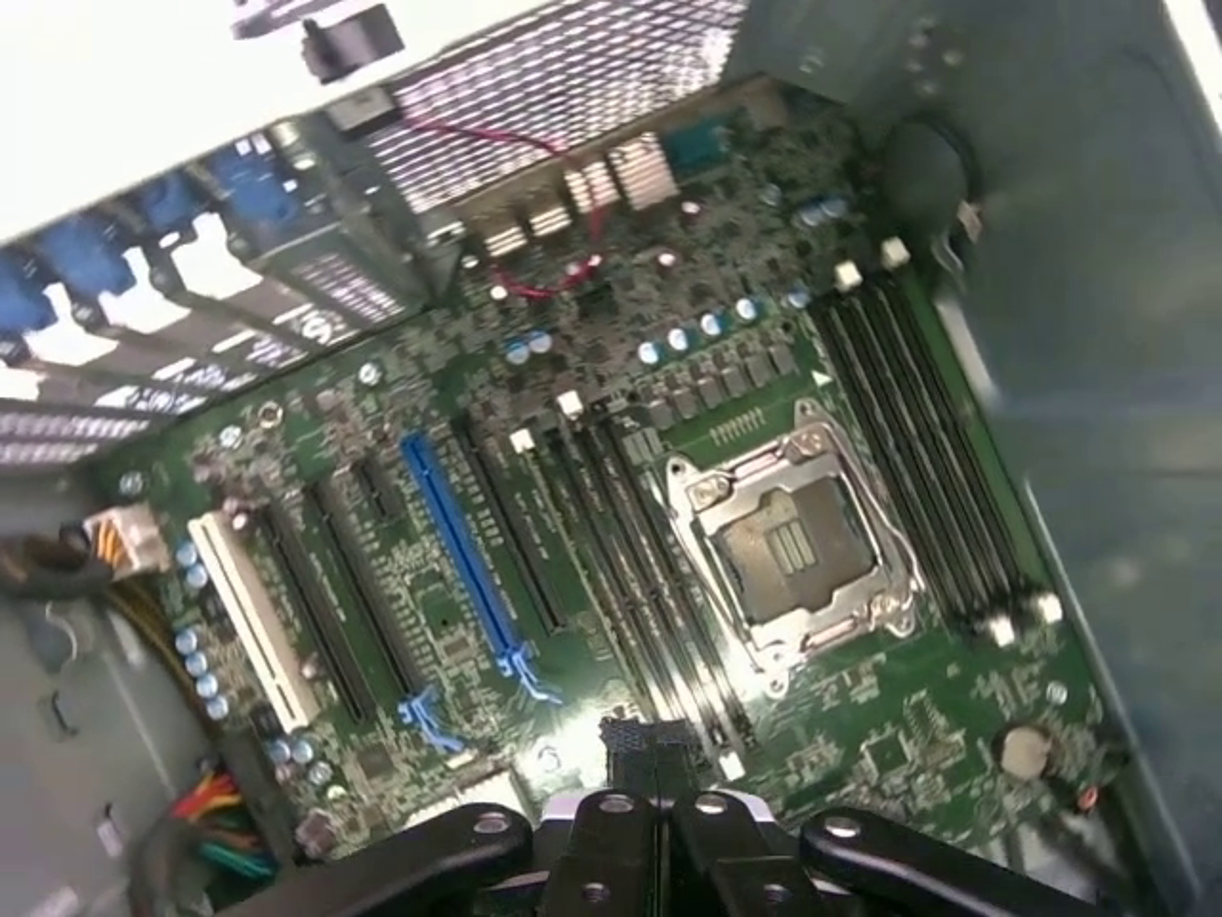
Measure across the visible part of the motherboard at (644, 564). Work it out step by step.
Real span: about 31.2 cm
Endpoints: (260, 741), (975, 412)
Span in the image = sqrt((975 - 260)^2 + (741 - 412)^2) = 787 px
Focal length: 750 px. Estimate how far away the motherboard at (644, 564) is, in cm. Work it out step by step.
Distance from the camera = focal length * real span / span in the image = 750 * 31.2 / 787 = 29.7 cm
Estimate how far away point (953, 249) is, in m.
0.28
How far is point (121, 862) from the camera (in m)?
0.23
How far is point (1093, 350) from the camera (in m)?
0.23
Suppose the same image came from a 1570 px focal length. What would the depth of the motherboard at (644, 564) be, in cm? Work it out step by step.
Distance from the camera = focal length * real span / span in the image = 1570 * 31.2 / 787 = 62.2 cm
